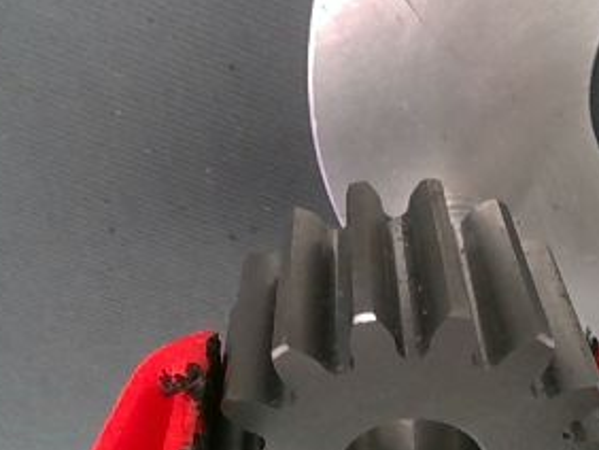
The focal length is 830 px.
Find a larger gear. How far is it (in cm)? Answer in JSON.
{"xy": [415, 395], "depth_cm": 8.0}
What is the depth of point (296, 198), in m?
0.145
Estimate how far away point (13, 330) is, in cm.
16.0
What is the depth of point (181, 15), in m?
0.130
